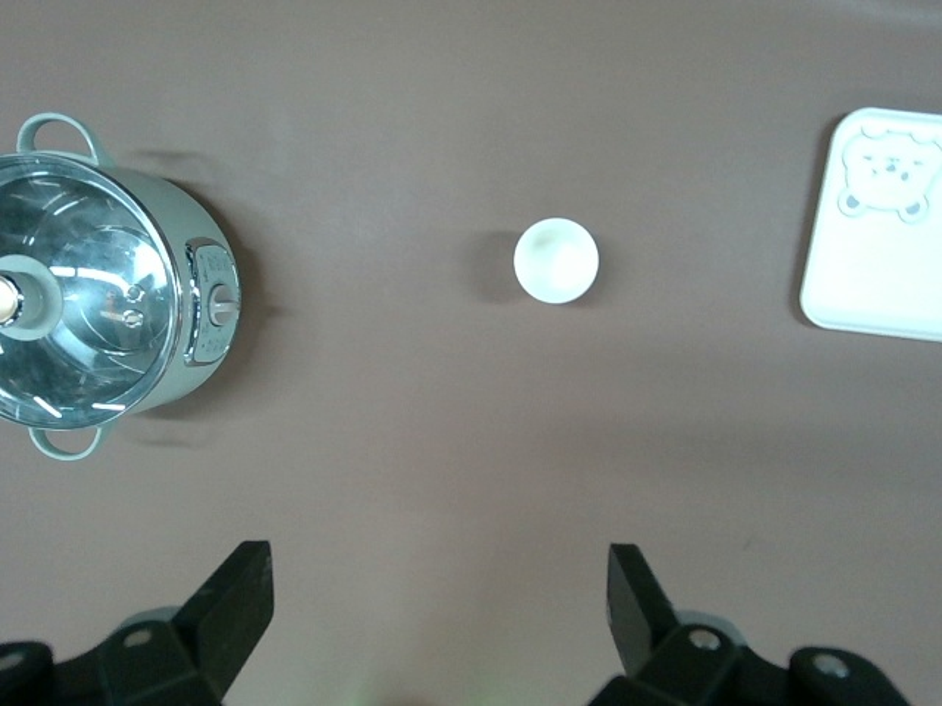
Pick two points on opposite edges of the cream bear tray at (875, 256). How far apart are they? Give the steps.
Actual size ~ 22.6 cm
Edge pixels: (871, 109), (871, 333)
Size in the image = 333 - 109 = 224 px
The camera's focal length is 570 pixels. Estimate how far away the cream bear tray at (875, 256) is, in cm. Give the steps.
Depth = focal length * actual size / size in the image = 570 * 22.6 / 224 = 57.5 cm
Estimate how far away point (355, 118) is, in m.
0.590
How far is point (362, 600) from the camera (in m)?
0.673
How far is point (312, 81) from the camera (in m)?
0.585
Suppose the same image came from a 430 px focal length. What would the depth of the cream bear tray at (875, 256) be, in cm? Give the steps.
Depth = focal length * actual size / size in the image = 430 * 22.6 / 224 = 43.4 cm
